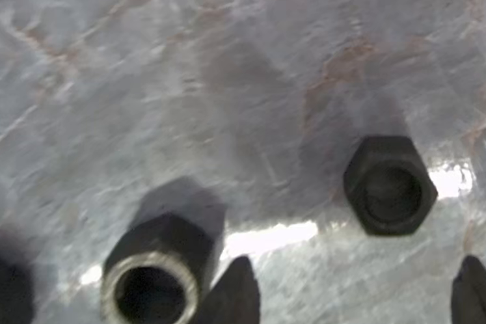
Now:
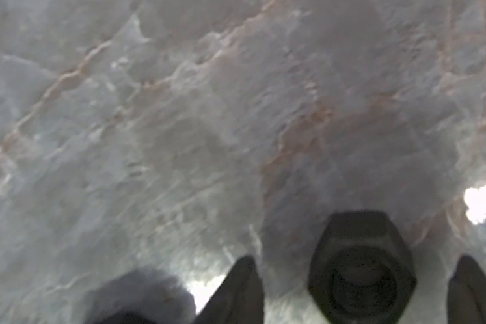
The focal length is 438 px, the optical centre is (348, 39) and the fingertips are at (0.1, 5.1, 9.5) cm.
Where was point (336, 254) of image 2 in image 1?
[374, 165]
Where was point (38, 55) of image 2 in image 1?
out of view
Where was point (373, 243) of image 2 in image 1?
[405, 158]
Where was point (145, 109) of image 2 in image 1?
[205, 31]
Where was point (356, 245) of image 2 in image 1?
[390, 159]
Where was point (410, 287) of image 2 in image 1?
[431, 200]
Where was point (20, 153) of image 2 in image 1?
[83, 62]
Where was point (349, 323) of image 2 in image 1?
[378, 225]
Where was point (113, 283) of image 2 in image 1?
[161, 188]
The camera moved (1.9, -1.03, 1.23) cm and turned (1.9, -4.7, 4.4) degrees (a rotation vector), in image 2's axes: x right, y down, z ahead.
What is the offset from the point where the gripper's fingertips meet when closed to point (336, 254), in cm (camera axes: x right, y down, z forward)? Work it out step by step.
Match in image 1: (374, 165)
Lens distortion: small
Corrected for the turn = (374, 165) rotated by (-1.9, 4.7, -4.4) degrees = (421, 178)
Parallax in x = 421 − 336 = 85 px
Pixels from centre = 421 − 348 = 73 px
Depth = (focal length × move right − pixels from centre × move ahead) / parallax = (438 × 1.9 − 73 × 1.23) / 85 = (832.2 − 89.79) / 85 = 742.41 / 85 = 8.7 cm
Right of the camera ≈ -0.2 cm
Down from the camera ≈ 4.0 cm
Offset = (right, down, depth) − fingertips = (-0.2, 4.0, 8.7) − (0.1, 5.1, 9.5) = (-0.3, -1.1, -0.8) cm
Between the fingers? maybe
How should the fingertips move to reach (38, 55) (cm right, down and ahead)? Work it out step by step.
Match in image 1: out of view, so can't triangulate
Estimated depth ≈ 9.4 cm
Right of the camera = (x − centre x) × depth / focal length = (38 − 348) × 9.4 / 438 = -6.7 cm
Down from the camera = (y − centre y) × depth / focal length = (55 − 39) × 9.4 / 438 = 0.3 cm
Offset = (right, down, depth) − fingertips = (-6.7, 0.3, 9.4) − (0.1, 5.1, 9.5) = (-6.8, -4.8, -0.1) cm
Between the fingers? no
